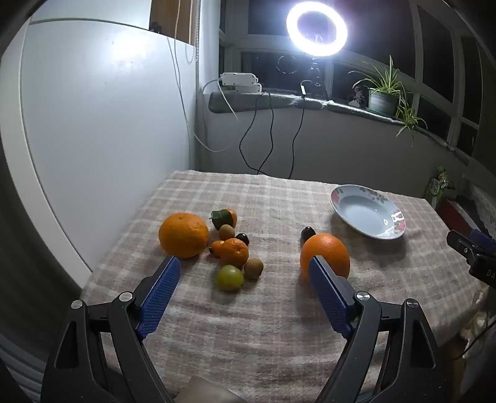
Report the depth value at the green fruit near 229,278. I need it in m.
0.218m
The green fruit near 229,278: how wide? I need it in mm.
36mm
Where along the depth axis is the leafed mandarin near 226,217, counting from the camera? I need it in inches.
11.8in
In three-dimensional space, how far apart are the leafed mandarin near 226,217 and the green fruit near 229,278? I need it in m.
0.107m
